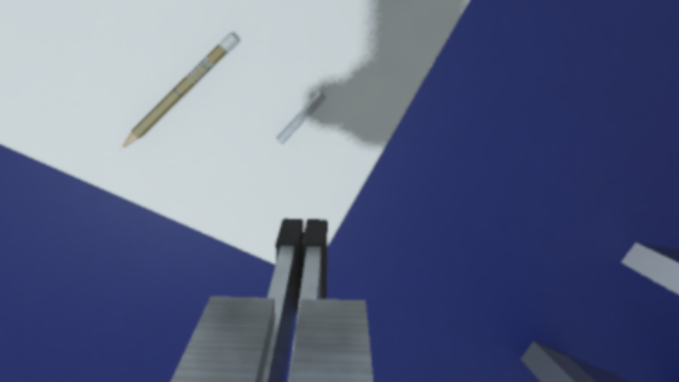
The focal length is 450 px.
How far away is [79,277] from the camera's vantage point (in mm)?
1055

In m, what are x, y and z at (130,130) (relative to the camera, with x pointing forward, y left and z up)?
(0.348, 0.166, 0.048)

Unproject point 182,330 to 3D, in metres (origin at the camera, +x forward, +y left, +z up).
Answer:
(1.140, 0.415, -0.366)

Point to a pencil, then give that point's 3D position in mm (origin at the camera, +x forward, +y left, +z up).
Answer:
(180, 89), at (339, 122, 77)

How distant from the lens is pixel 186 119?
353mm

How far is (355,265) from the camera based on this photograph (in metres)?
1.176

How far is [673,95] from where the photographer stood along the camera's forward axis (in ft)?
3.946

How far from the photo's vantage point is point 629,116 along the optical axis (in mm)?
1197

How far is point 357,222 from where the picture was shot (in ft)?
3.751

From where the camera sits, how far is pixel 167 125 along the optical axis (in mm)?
352

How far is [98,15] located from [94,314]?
0.984 m

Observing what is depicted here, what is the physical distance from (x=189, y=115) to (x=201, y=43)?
5.5 cm

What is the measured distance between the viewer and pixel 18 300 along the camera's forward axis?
41.12 inches

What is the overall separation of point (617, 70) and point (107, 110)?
121.7cm
